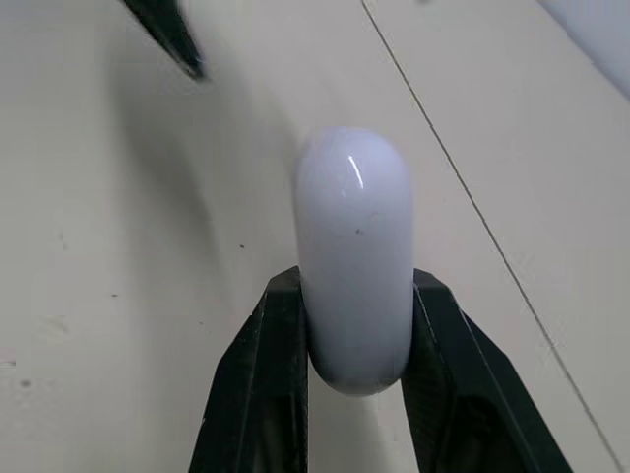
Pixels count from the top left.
Which has more distance from the camera: the earbud case @ (354,226) or the point at (479,211)? -> the point at (479,211)
Work out how far the point at (392,83) is from the camera's viewpoint. -> 29.4 cm
Calculate the distance from the earbud case @ (354,226) to the point at (426,364). -> 2.7 cm
